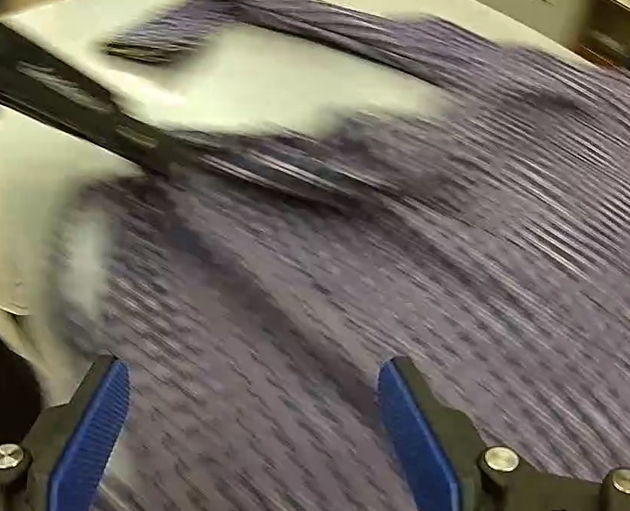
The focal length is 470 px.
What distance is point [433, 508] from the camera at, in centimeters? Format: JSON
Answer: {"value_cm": 7.4}
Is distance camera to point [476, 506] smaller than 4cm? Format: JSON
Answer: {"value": false}
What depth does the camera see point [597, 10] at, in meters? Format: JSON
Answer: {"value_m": 1.137}
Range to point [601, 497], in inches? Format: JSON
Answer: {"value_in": 2.5}
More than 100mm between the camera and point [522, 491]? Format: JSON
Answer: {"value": false}
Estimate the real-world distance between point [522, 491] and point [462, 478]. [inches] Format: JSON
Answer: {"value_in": 0.4}
